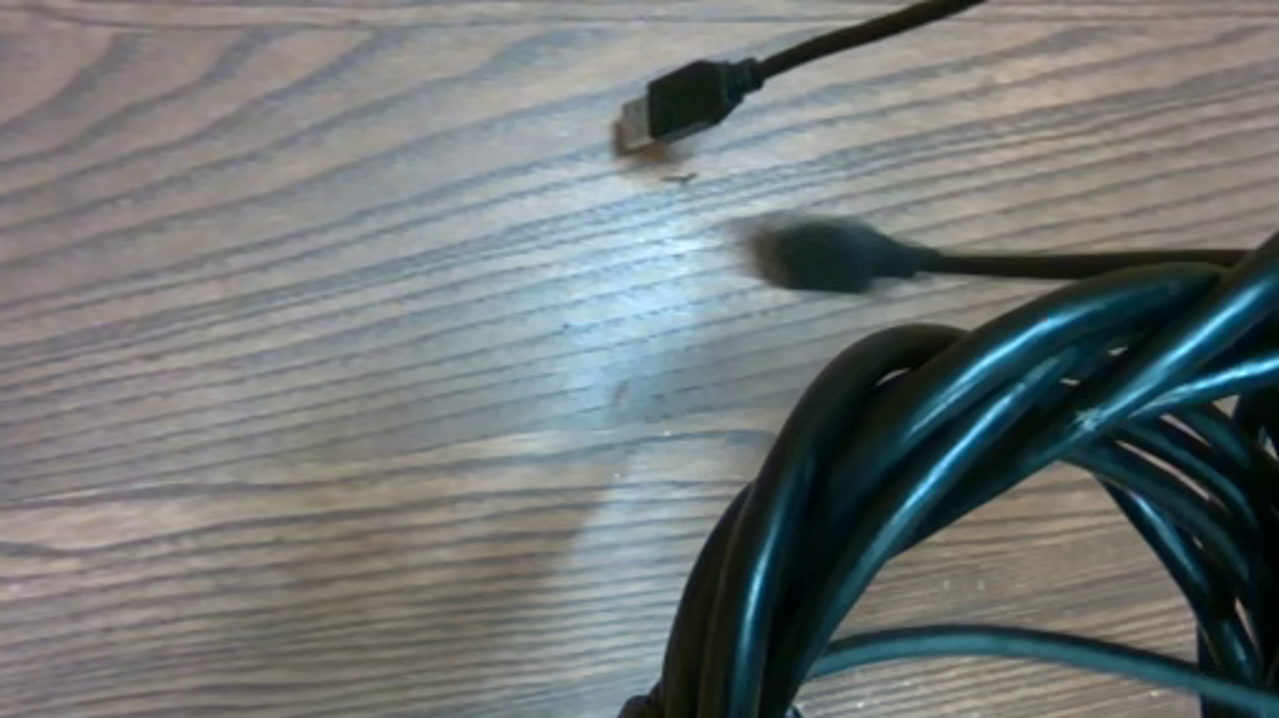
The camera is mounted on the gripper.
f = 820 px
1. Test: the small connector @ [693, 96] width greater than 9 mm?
yes
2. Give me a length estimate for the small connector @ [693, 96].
49 mm.
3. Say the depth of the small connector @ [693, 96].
250 mm, roughly.
